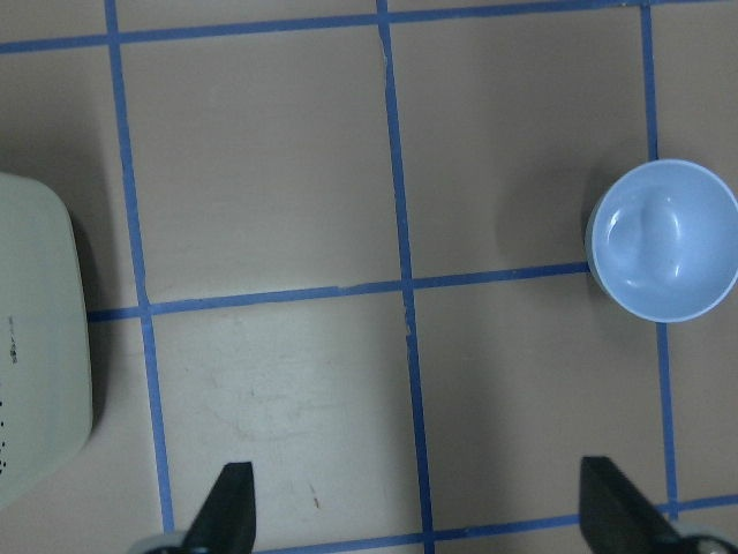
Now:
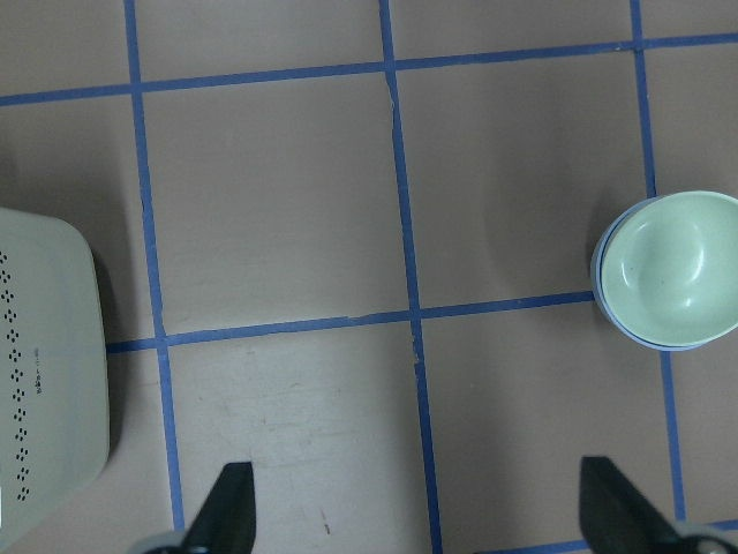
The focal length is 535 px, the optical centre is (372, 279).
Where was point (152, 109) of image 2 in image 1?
[131, 62]
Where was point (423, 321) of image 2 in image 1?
[416, 291]
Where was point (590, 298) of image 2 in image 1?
[585, 269]
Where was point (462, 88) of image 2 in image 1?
[461, 46]
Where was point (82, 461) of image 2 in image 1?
[62, 433]
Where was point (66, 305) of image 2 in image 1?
[41, 271]
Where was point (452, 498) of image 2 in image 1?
[443, 469]
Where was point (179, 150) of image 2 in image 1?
[160, 109]
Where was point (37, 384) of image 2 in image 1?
[12, 354]
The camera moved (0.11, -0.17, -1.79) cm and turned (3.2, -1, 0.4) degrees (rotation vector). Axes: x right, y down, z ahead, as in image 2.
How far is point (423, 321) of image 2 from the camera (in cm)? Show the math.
Match in image 1: (416, 291)
Lens distortion: small
With the camera's turn undone = (416, 291) rotated by (-3.2, 1, -0.4) degrees = (426, 321)
Parallax in x = 426 − 423 = 3 px, too small to triangulate
Depth ≈ 50.9 cm
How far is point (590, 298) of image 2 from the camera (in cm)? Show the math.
Match in image 1: (585, 269)
Lens distortion: small
With the camera's turn undone = (585, 269) rotated by (-3.2, 1, -0.4) degrees = (596, 297)
Parallax in x = 596 − 590 = 6 px, too small to triangulate
Depth ≈ 51.7 cm
